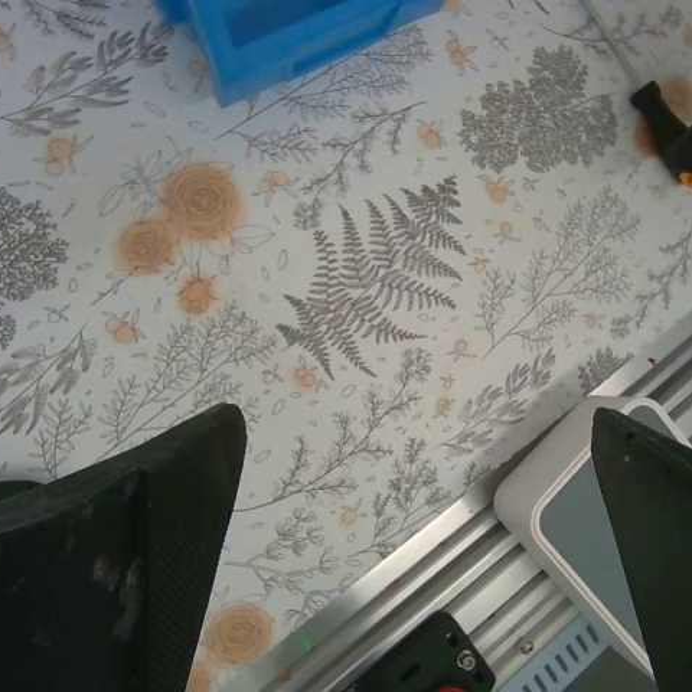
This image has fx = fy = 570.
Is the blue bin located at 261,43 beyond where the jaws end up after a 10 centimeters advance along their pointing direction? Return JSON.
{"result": true}
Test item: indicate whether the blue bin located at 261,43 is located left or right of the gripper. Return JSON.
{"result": "left"}
